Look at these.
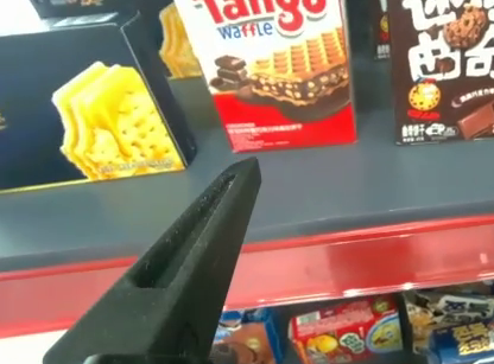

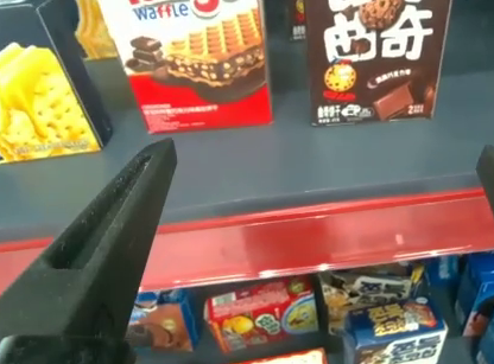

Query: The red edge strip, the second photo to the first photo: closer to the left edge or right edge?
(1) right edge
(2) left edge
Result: (1)
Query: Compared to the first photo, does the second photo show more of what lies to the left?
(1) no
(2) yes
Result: (1)
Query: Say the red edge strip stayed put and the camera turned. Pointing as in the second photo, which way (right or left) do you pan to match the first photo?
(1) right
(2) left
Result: (2)
